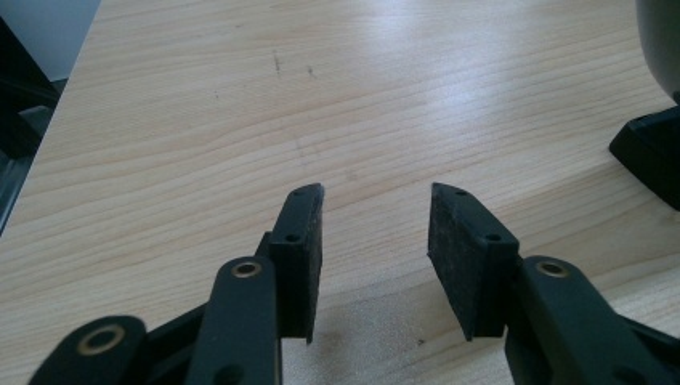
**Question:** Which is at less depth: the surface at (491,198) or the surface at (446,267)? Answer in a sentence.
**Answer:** The surface at (446,267) is closer to the camera.

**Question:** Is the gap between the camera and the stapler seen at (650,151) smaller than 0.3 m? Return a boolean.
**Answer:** true

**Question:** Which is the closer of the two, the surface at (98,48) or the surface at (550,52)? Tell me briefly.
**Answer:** The surface at (550,52), I think.

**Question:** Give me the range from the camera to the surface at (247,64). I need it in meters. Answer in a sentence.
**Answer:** The depth is 0.244 m.

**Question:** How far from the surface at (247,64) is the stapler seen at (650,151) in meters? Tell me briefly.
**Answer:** About 0.232 m apart.

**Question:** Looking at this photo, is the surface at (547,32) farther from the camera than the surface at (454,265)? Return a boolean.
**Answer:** true

